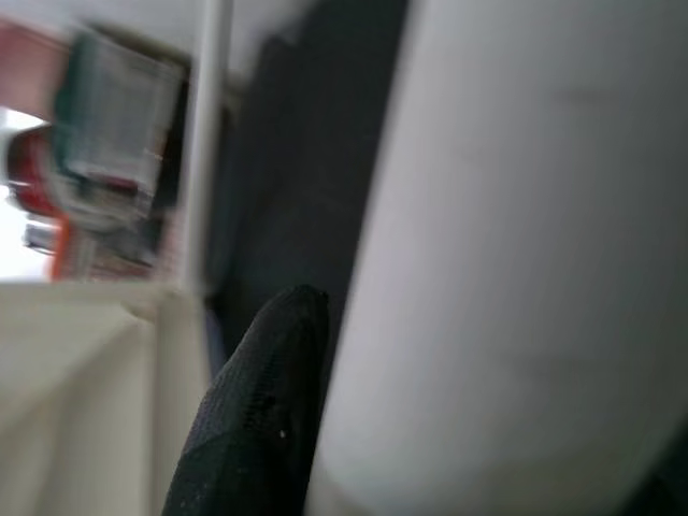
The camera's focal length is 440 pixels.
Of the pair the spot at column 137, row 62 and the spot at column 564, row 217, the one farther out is the spot at column 137, row 62.
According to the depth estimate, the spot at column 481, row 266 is 9.0cm from the camera.
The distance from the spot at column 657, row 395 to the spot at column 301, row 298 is 6.9cm.
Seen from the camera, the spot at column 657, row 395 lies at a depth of 8.0cm.
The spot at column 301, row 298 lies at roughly 8.5cm from the camera.
